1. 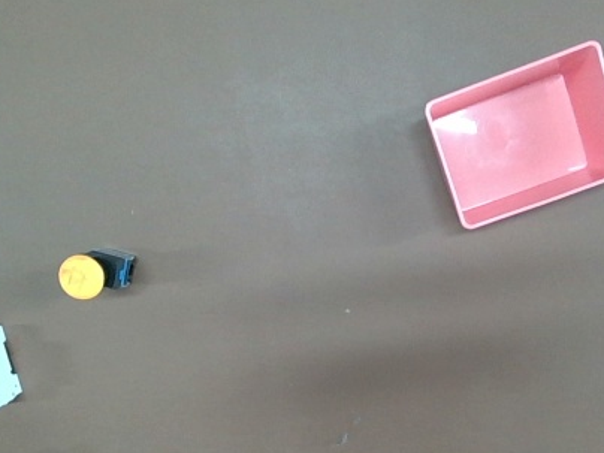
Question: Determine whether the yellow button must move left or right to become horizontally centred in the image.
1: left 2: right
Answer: 2

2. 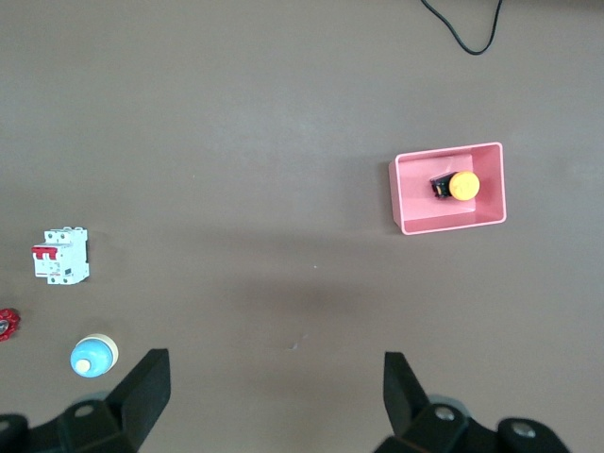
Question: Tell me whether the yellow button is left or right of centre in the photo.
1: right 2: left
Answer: 1

